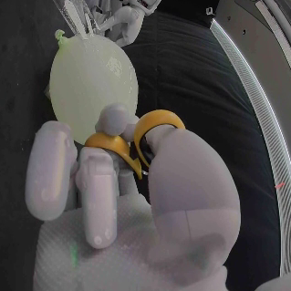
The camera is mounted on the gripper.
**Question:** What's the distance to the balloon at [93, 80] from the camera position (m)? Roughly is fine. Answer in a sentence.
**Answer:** The balloon at [93, 80] is at a depth of 0.14 m.

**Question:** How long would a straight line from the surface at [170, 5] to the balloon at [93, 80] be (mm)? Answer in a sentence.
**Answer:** Measured in 3D, the distance from the surface at [170, 5] to the balloon at [93, 80] is 2784 mm.

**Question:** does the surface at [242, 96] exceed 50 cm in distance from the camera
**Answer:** Yes.

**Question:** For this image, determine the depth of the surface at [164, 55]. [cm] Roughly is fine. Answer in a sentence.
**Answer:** From the lens, the surface at [164, 55] is about 122 cm away.

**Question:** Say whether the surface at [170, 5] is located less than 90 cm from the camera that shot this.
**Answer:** No.

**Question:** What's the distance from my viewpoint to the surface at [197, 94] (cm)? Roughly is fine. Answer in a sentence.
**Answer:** The camera sees the surface at [197, 94] at a depth of 109 cm.

